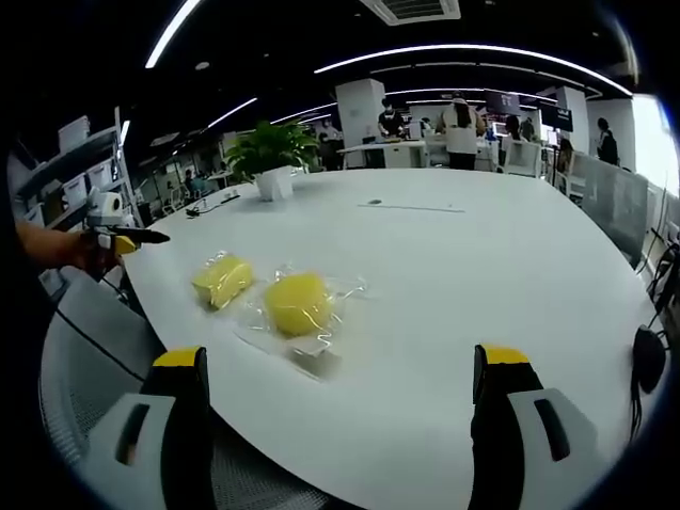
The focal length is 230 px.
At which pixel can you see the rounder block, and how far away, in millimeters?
(298, 303), 243 millimeters

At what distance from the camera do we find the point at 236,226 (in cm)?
67.2

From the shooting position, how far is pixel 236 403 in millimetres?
173

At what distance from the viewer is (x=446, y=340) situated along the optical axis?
0.205 m

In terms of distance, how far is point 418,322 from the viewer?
23.7 cm

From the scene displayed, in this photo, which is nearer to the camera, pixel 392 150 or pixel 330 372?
pixel 330 372

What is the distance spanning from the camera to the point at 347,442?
135 millimetres

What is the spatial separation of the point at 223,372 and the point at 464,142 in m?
2.808

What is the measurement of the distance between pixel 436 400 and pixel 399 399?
3.3 cm

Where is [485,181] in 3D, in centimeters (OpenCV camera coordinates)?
(55.1, -27.5, 69.2)

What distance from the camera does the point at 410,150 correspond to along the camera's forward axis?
2808mm

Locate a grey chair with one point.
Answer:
(95, 362)

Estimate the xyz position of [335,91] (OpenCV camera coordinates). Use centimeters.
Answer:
(-11.8, -428.9, 475.4)

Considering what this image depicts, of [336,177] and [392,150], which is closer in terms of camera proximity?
[336,177]

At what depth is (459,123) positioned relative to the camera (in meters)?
1.955

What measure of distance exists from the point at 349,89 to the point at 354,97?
0.293m

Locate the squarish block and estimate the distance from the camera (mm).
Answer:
(223, 280), 326 mm

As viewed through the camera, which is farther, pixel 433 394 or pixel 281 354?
pixel 281 354

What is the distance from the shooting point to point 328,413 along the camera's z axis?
0.532ft

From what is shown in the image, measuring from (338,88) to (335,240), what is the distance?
6005 mm
